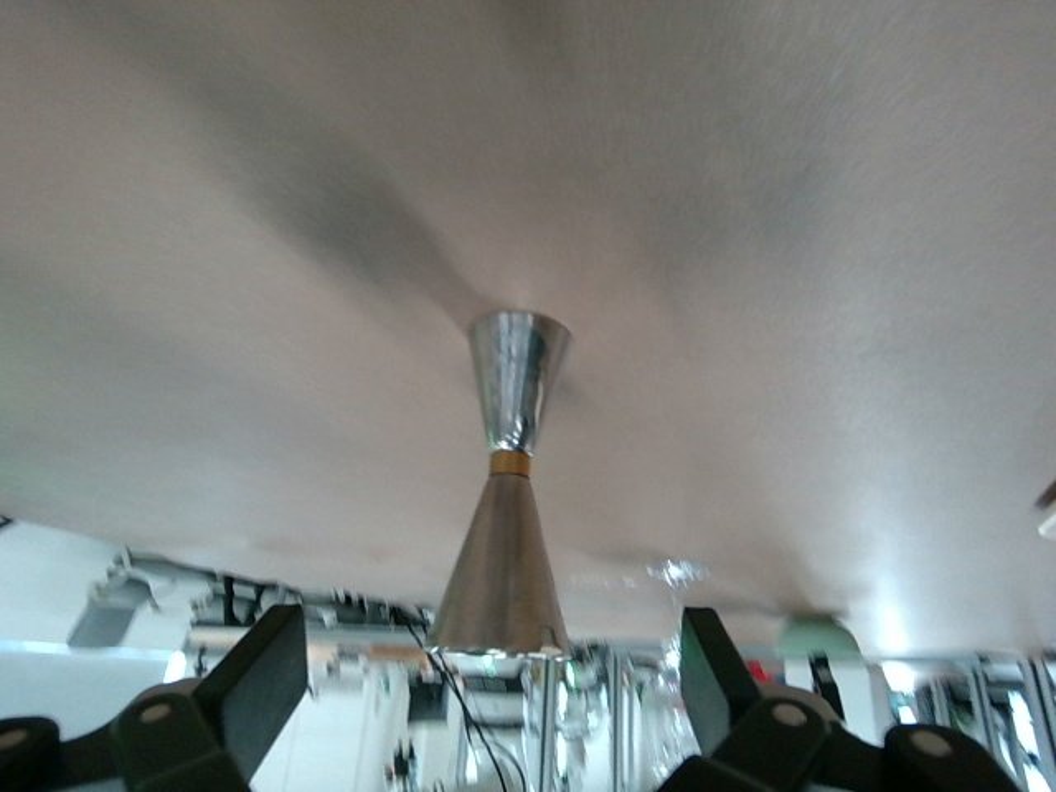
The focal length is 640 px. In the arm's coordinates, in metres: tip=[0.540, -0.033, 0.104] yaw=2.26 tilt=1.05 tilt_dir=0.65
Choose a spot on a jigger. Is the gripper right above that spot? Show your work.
Jigger: pixel (512, 494)
Where the gripper would land: (515, 281)
Error right in the picture ≈ 0.001 m
Error up in the picture ≈ -0.032 m
Picture right, in the arm's axes = (cos(yaw), sin(yaw)) = (cos(2.26), sin(2.26)) = (-0.636, 0.772)
Picture up, in the arm's axes = (-sin(yaw), cos(yaw)) = (-0.772, -0.636)
Move = error right · picture right + error up · picture up = 0.001 · (-0.636, 0.772) + (-0.032) · (-0.772, -0.636) = (0.024, 0.021) m
Target = tip + move = (0.540, -0.033) + (0.024, 0.021) = (0.564, -0.012) m
Length of the move = √(0.024² + 0.021²) = 0.032 m
Lined up (within 0.02 m)? 0.032 ≥ 0.02, so no
